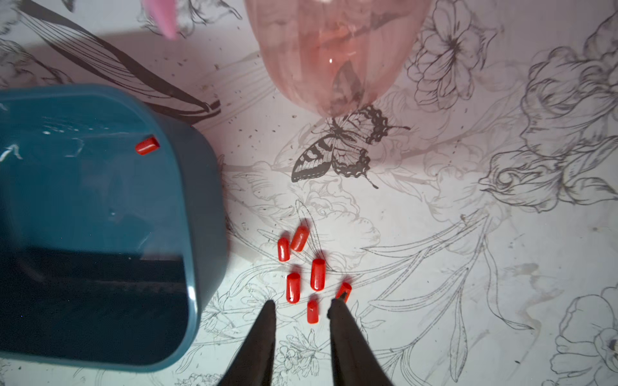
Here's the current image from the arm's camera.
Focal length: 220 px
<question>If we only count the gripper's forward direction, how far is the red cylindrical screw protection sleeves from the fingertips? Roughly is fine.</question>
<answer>The red cylindrical screw protection sleeves: 64 mm.</answer>
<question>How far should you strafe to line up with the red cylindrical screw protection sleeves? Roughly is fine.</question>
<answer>Roughly 10 mm to the right for the red cylindrical screw protection sleeves.</answer>
